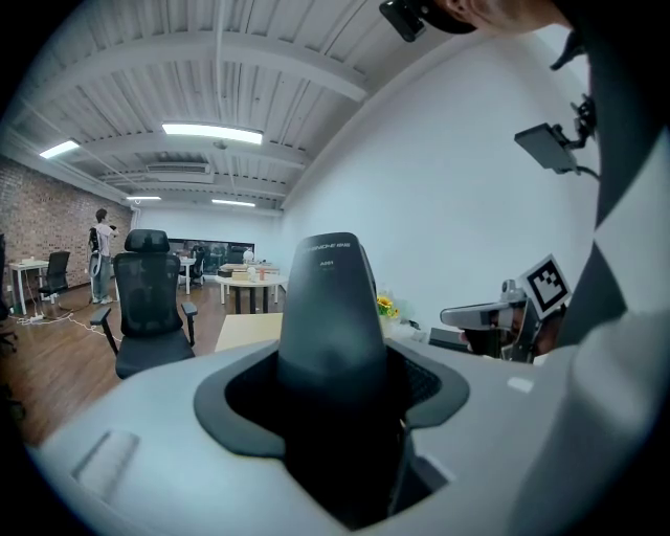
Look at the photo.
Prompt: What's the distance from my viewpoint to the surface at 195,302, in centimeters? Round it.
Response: Close to 246 centimeters.

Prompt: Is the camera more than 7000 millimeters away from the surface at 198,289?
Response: no

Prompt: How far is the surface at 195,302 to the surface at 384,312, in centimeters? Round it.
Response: I'd say 346 centimeters.

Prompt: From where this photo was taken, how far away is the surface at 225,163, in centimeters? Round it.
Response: Depth: 274 centimeters.

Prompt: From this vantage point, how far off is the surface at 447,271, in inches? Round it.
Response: The camera is 28 inches from the surface at 447,271.

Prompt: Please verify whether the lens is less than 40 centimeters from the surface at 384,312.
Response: no

